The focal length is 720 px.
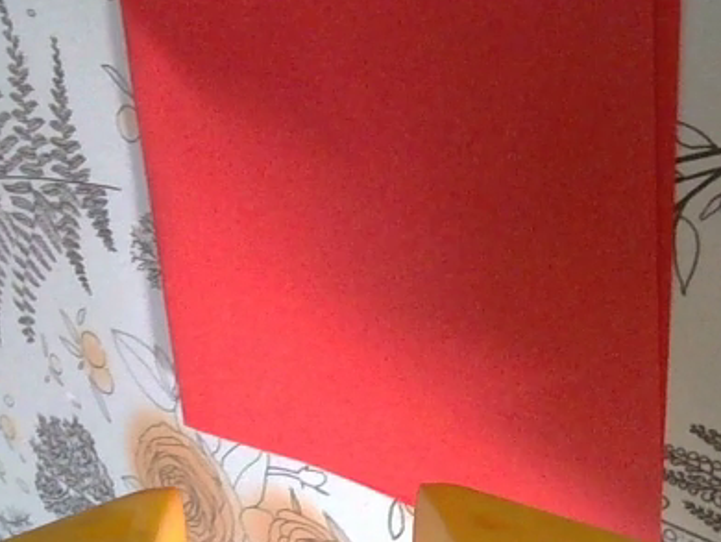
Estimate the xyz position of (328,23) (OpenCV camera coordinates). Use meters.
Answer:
(-0.005, -0.037, 0.108)

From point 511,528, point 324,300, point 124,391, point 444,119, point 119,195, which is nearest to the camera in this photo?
point 511,528

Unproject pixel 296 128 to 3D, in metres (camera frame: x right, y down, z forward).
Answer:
(-0.011, -0.023, 0.118)

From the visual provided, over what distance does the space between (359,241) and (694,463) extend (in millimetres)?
55

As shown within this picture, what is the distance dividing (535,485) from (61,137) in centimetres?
12.6

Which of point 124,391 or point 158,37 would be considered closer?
point 158,37

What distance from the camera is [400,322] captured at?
4.59 inches

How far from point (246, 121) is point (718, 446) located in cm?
8.5

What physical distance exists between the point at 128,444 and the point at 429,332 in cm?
10.8

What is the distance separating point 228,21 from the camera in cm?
11.9

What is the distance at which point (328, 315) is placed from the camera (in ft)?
0.41

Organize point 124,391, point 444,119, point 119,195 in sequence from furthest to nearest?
1. point 124,391
2. point 119,195
3. point 444,119

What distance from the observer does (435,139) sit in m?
0.10

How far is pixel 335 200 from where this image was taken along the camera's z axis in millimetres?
117

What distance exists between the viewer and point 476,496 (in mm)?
88

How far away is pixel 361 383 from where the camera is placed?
0.410 feet

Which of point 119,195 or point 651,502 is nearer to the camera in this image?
point 651,502

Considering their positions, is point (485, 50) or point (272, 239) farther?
point (272, 239)

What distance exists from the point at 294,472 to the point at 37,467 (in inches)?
5.05

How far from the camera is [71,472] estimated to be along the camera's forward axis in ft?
0.70

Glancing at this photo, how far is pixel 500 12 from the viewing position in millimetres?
92

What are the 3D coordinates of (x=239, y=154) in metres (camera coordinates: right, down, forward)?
(-0.022, -0.021, 0.126)

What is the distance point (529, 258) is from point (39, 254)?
0.458 ft
